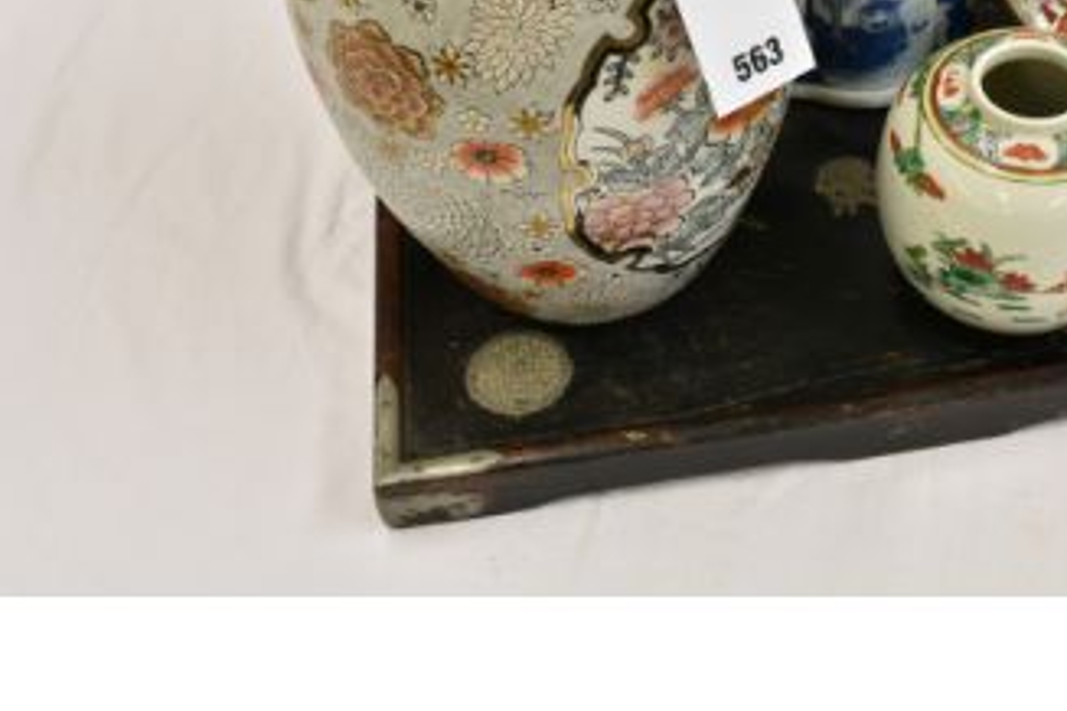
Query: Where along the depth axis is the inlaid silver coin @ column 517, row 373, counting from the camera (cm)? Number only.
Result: 86.3
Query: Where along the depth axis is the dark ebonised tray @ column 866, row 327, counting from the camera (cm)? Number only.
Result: 87.6
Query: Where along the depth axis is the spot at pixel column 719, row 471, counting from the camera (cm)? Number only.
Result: 85.6
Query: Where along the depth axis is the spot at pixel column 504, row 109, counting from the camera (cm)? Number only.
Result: 76.0
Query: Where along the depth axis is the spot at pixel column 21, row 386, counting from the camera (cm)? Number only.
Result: 87.8
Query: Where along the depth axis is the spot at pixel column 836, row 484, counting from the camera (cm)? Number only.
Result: 85.5
